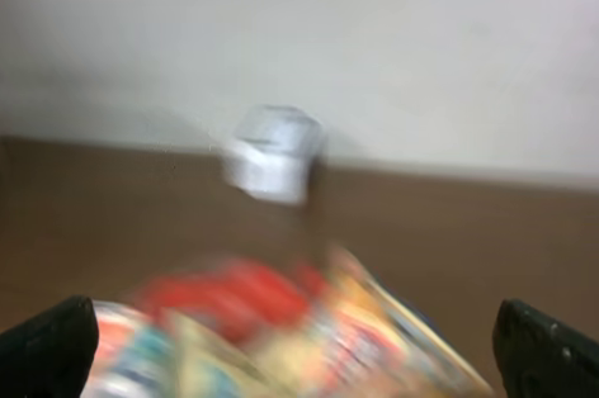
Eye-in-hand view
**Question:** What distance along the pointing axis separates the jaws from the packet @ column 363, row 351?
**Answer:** Roughly 114mm

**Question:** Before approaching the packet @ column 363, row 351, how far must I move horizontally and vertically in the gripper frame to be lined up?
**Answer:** Right by 43mm and down by 140mm

